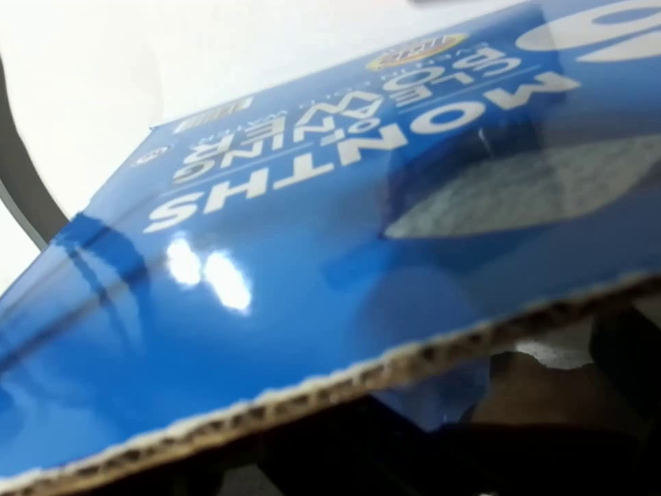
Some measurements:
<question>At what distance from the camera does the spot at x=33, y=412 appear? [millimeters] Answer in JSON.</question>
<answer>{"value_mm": 83}</answer>
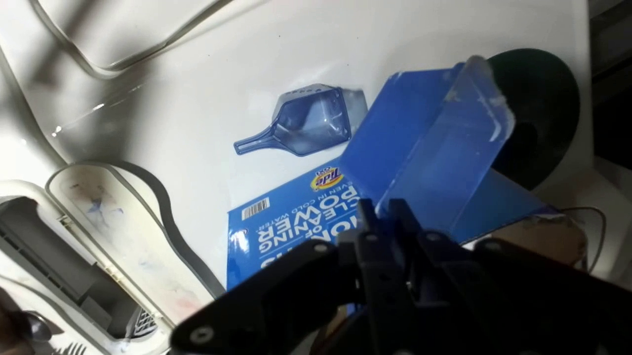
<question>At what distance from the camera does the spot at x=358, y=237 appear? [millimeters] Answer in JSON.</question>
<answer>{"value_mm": 130}</answer>
